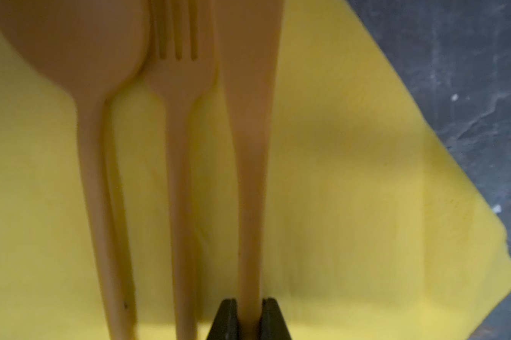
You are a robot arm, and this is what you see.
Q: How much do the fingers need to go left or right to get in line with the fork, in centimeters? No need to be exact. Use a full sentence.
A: The lateral offset of the fork from the gripper fingertips is 2 centimetres left.
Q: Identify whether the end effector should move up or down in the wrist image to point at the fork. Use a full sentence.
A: The gripper, to aim squarely at the fork, must move in the image up.
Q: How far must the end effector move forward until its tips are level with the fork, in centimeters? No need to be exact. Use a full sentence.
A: Only counting the approach direction, the fork is forward of the fingertip plane by 2 centimetres.
